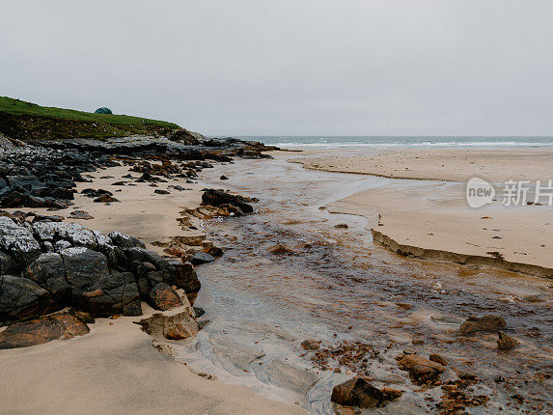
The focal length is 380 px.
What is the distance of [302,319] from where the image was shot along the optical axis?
576cm

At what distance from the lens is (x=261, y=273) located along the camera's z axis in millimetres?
7791

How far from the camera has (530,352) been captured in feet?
15.1

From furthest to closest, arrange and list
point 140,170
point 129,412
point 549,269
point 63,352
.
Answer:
point 140,170 > point 549,269 > point 63,352 > point 129,412

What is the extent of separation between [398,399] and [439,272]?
424 centimetres

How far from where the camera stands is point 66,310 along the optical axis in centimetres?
517

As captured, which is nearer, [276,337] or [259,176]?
[276,337]

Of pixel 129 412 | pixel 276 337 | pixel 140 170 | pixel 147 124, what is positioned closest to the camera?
pixel 129 412

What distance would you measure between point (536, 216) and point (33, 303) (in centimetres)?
1241

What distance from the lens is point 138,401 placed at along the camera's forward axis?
3651mm

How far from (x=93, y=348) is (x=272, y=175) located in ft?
75.3

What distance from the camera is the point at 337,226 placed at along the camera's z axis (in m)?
11.4

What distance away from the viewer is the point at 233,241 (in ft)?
33.0

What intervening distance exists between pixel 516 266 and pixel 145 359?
22.5 feet

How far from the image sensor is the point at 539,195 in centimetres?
1545

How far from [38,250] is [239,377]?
3.60 m

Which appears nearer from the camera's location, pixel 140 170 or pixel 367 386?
pixel 367 386

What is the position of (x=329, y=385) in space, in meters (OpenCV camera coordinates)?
(0.57, 1.89, 4.14)

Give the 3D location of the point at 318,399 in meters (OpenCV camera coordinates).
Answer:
(0.43, 1.92, 3.92)

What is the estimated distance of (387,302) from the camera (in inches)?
246

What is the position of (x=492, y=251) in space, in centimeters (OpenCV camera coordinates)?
(466, 94, 810)

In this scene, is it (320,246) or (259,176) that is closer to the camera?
(320,246)

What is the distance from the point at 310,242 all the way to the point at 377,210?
4.51 metres
